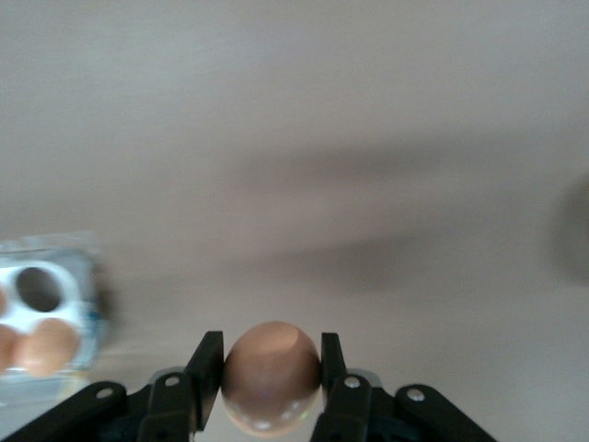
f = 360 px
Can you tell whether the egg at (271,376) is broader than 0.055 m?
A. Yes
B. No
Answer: B
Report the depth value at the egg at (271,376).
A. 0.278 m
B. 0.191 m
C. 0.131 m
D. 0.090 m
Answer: C
